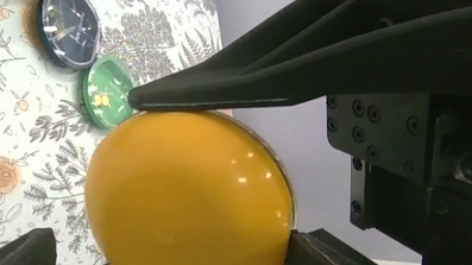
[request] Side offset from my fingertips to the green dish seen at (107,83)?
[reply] 6.7 centimeters to the left
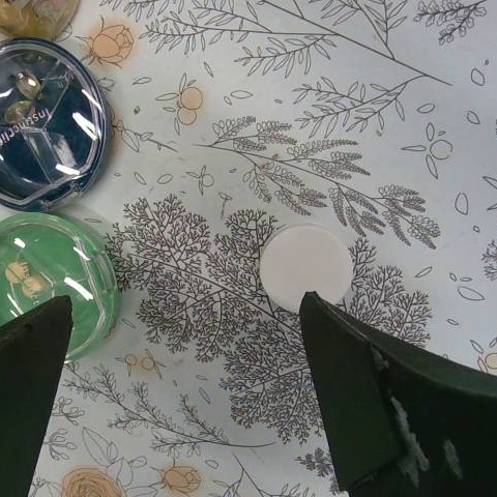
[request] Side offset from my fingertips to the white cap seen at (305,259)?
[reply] 5.0 centimeters to the right
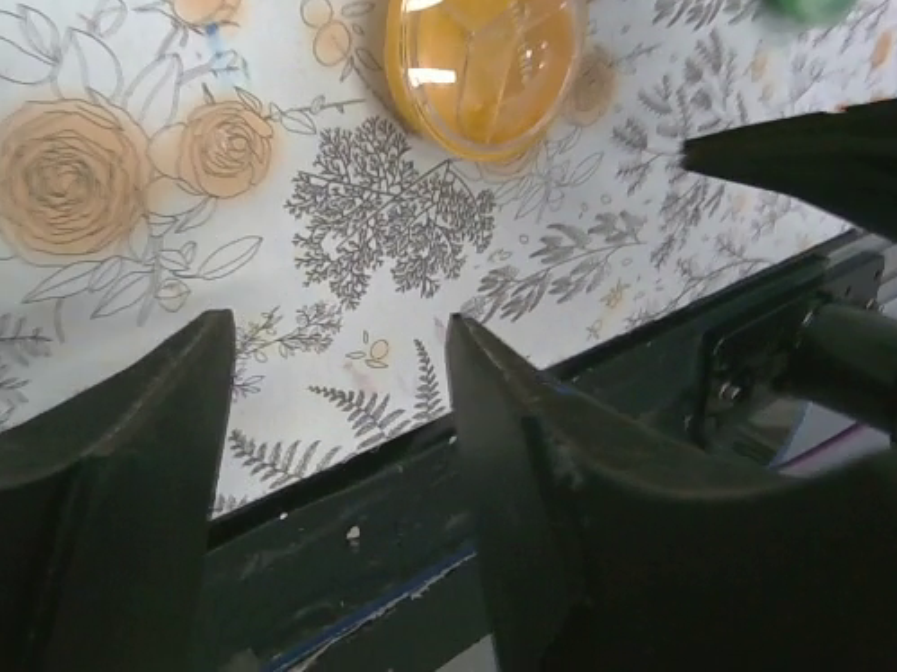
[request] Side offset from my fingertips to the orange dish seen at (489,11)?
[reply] 4.5 centimeters to the right
